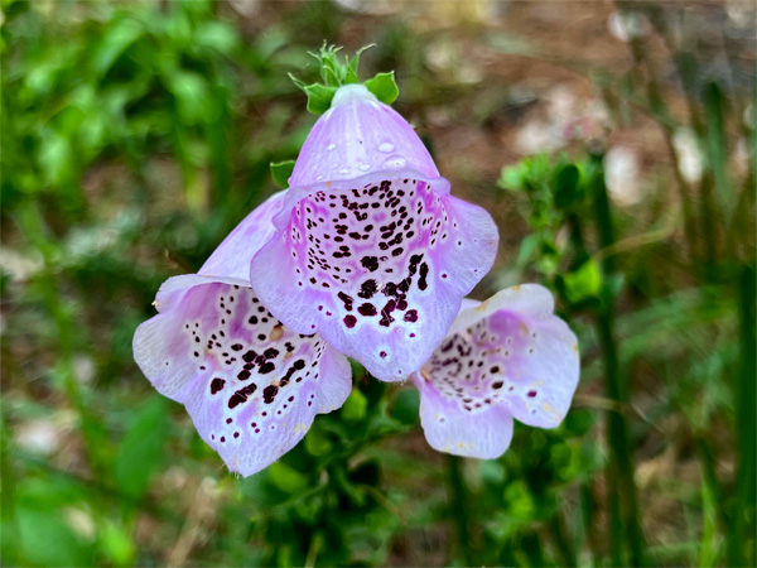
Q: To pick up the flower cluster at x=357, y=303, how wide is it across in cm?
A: 5.8 centimeters.
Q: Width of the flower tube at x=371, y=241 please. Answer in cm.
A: 3.3 centimeters.
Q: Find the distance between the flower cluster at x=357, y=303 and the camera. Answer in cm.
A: 16.4 centimeters.
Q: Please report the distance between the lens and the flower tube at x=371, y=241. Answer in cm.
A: 17.2 centimeters.
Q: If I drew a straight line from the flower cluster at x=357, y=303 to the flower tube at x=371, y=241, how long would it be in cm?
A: 1.2 centimeters.
